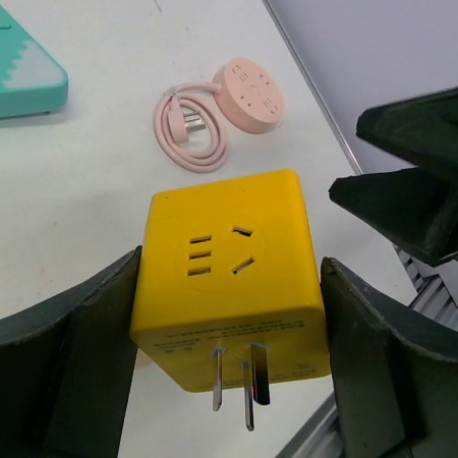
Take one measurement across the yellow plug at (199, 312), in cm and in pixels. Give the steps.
True size ≈ 5.6 cm
Edges: (131, 325), (318, 290)
Size in pixels = √((318 - 131)² + (325 - 290)²) = 190 px
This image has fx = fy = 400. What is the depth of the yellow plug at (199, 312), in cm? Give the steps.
Distance = focal length × true size / size in pixels = 400 × 5.6 / 190 = 11.8 cm
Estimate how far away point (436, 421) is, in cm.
6.1
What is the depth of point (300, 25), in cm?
73.5
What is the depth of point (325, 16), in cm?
70.0
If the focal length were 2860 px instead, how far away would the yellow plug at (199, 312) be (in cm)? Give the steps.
Distance = focal length × true size / size in pixels = 2860 × 5.6 / 190 = 84.3 cm
